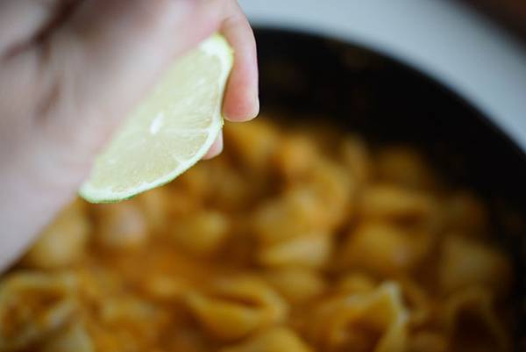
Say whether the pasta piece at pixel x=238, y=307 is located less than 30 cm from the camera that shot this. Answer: no
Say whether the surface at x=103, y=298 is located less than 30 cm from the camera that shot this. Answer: no
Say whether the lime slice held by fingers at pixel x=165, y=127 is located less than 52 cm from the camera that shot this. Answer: yes
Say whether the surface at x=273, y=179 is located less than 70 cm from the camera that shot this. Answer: yes
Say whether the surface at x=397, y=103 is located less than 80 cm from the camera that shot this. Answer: yes
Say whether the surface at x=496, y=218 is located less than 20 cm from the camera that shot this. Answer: no
